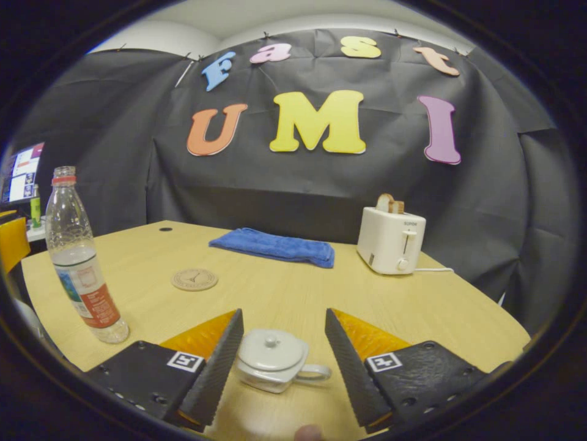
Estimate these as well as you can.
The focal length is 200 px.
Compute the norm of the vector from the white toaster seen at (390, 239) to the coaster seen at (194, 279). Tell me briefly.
roughly 0.429 m
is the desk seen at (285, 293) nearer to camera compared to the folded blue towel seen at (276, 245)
Yes.
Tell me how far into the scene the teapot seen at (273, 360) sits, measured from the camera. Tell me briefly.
Maybe 0.100 m.
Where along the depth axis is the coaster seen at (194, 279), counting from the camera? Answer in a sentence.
It's roughly 0.318 m from the lens.
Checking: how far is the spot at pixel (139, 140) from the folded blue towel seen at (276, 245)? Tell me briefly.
roughly 1.013 m
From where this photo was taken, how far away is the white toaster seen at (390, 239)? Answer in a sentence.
The white toaster seen at (390, 239) sits about 0.409 m away.
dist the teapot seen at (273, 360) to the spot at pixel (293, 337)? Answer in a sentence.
It comes to 0.033 m.
